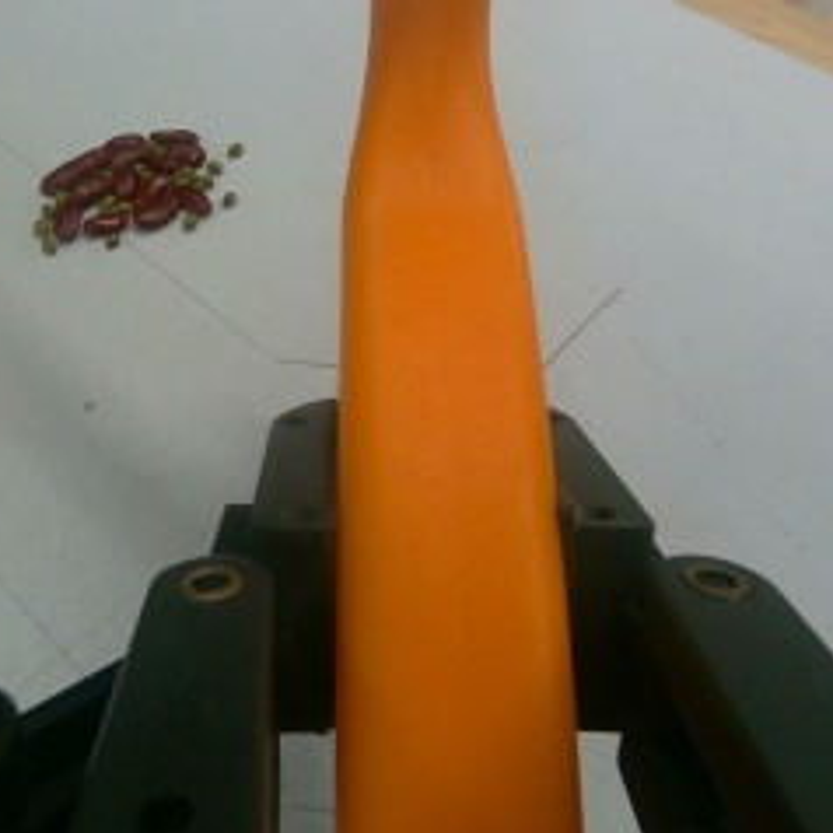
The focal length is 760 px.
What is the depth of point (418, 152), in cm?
9.9
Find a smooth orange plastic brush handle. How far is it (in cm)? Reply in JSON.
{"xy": [456, 719], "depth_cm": 6.9}
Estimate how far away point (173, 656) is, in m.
0.062
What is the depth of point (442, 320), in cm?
8.8
